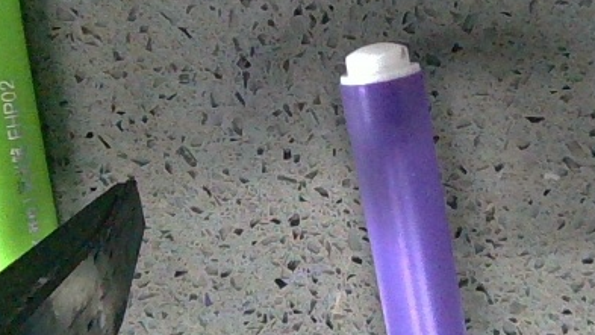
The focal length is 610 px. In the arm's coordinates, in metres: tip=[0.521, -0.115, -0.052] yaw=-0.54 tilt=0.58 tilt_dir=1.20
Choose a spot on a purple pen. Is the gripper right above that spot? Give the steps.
Purple pen: pixel (406, 225)
Where the gripper would land: (375, 198)
Error right in the image ≈ 0.006 m
Error up in the image ≈ -0.004 m
Image right, in the arm's axes = (cos(yaw), sin(yaw)) = (cos(-0.54), sin(-0.54)) = (0.858, -0.514)
Image up, in the arm's axes = (-sin(yaw), cos(yaw)) = (0.514, 0.858)
Move = error right × image right + error up × image up = 0.006 × (0.858, -0.514) + (-0.004) × (0.514, 0.858) = (0.003, -0.007) m
Goal = tip + move = (0.521, -0.115) + (0.003, -0.007) = (0.524, -0.122) m
Length of the move = √(0.003² + (-0.007)²) = 0.008 m
Lined up (within 0.02 m)? 0.008 < 0.02, so yes
